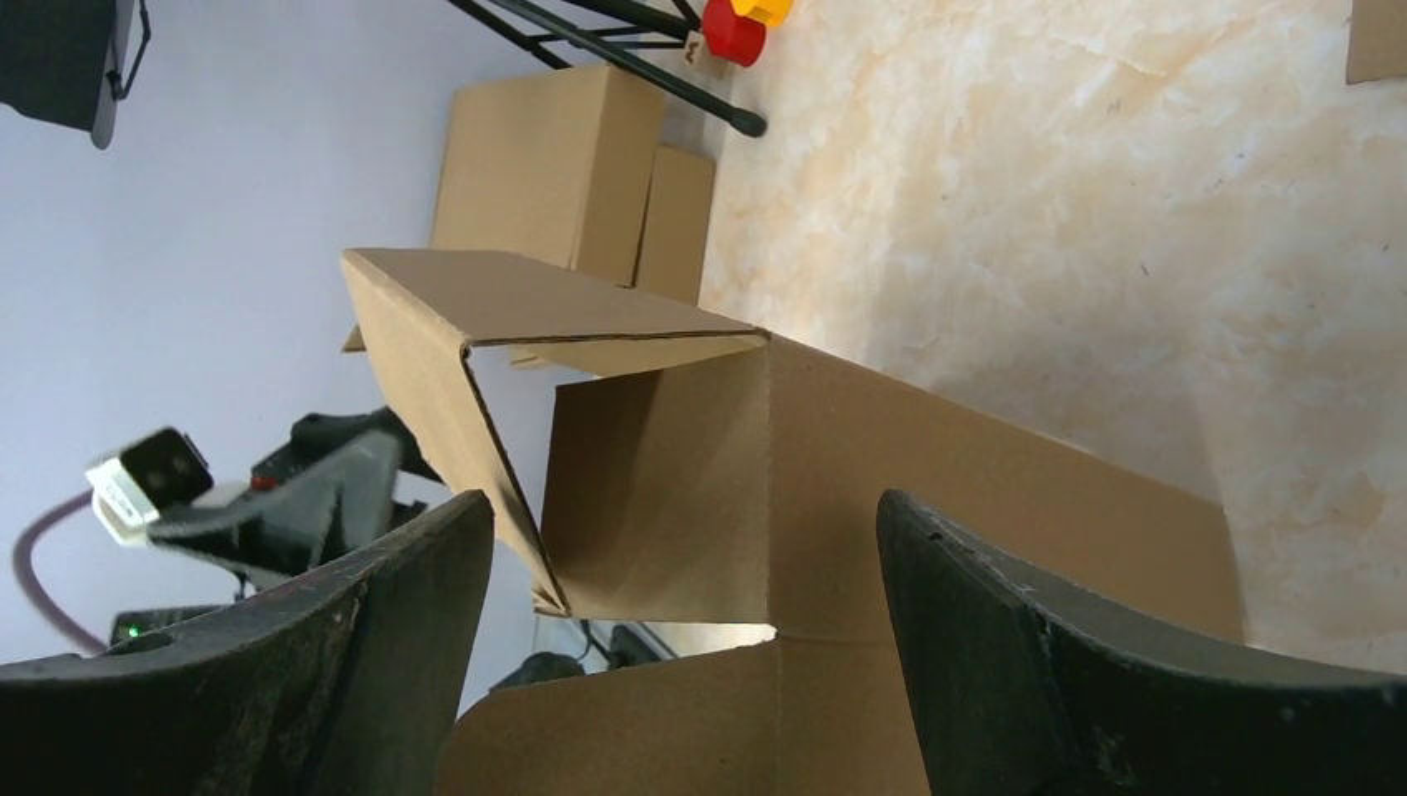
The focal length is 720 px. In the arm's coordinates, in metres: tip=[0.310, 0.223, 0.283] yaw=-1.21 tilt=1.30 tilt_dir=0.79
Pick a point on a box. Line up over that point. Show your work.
Box: at (783, 430)
Where the gripper would land: (1174, 521)
Error right in the image ≈ 0.011 m (measured parallel to the ground, though from here the point appears left of the landing spot)
Error up in the image ≈ 0.015 m
Image right, in the arm's axes = (cos(yaw), sin(yaw)) = (cos(-1.21), sin(-1.21)) = (0.353, -0.936)
Image up, in the arm's axes = (-sin(yaw), cos(yaw)) = (0.936, 0.353)
Move = error right · image right + error up · image up = 0.011 · (0.353, -0.936) + 0.015 · (0.936, 0.353) = (0.018, -0.005) m
Target = tip + move = (0.310, 0.223) + (0.018, -0.005) = (0.328, 0.218) m
Length of the move = √(0.018² + (-0.005)²) = 0.019 m
Lined up before moving (within 0.02 m)? 0.019 < 0.02, so yes
